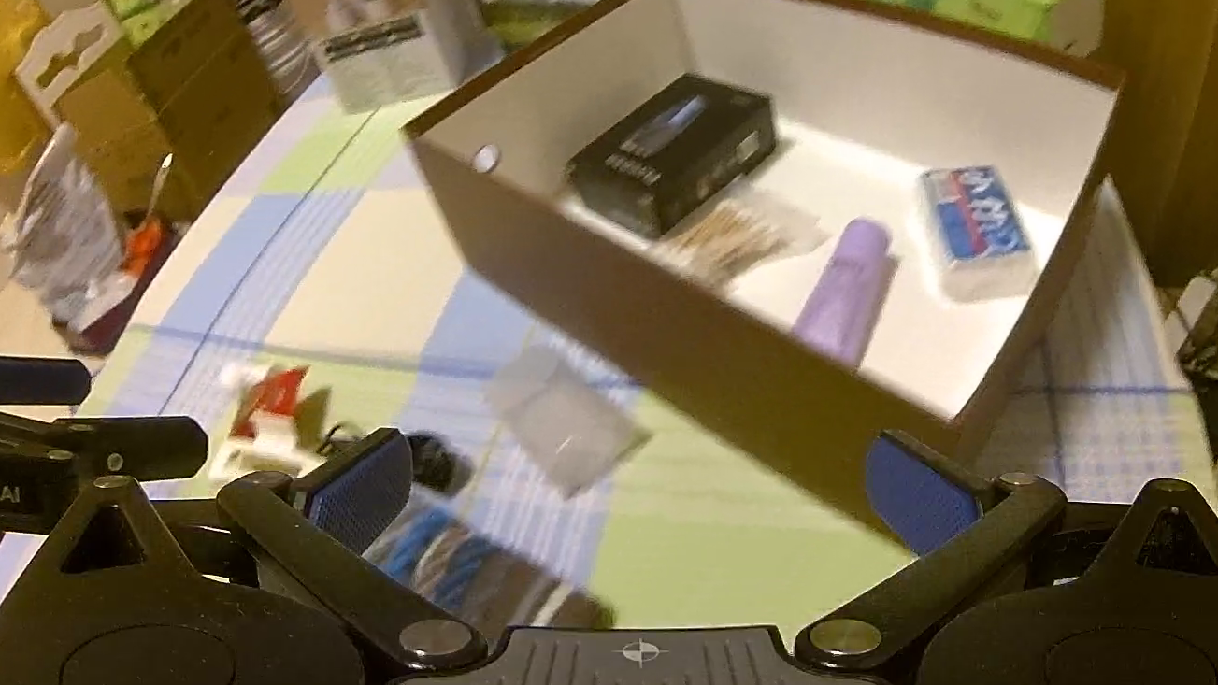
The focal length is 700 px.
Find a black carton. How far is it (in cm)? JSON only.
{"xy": [674, 150], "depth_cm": 44.4}
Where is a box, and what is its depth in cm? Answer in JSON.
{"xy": [641, 277], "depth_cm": 28.5}
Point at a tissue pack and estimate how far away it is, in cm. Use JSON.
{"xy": [973, 221], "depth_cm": 36.4}
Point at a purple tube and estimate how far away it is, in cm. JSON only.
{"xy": [847, 281], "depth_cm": 36.7}
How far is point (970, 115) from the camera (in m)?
0.391
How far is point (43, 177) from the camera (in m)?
0.892
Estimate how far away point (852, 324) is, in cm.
35.7
